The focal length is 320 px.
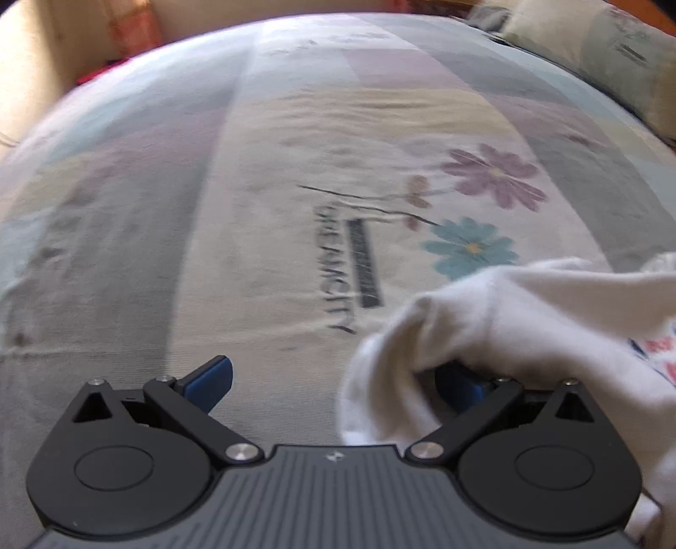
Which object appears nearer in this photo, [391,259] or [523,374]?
[523,374]

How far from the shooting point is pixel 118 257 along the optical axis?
218 millimetres

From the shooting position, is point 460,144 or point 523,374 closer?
point 523,374

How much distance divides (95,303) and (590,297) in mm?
310

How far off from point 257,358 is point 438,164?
0.225m

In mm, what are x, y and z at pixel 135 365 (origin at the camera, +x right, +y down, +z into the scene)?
(-126, 51, 168)

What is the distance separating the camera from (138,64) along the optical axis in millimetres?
707

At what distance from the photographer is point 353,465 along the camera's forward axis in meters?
0.054

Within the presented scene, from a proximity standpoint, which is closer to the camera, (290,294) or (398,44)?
(290,294)

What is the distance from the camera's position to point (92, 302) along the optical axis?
195 mm

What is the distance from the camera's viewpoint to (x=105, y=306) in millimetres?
192

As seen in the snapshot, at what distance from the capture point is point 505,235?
0.709 feet

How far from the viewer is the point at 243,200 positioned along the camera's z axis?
9.51 inches

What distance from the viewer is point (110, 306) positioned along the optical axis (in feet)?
0.630

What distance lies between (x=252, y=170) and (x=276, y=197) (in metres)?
0.047

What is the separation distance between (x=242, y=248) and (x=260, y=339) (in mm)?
71

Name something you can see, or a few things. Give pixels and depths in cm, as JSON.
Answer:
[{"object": "bed cover", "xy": [296, 169], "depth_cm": 26.1}, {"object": "shirt", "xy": [528, 321], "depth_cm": 10.1}]

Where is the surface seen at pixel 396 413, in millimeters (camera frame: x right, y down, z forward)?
(27, 55, 126)
